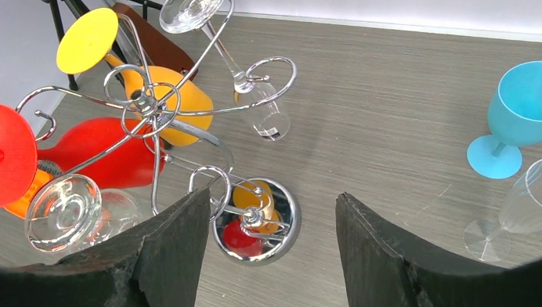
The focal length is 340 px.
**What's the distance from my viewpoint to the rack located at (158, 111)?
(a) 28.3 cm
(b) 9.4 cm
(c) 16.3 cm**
a

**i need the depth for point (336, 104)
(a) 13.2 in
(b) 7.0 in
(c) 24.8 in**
c

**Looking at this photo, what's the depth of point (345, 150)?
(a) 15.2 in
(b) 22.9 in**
b

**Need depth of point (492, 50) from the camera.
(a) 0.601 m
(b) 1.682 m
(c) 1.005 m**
a

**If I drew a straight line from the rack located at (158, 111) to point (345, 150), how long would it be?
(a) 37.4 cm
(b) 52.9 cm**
a

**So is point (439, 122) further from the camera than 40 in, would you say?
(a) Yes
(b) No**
b

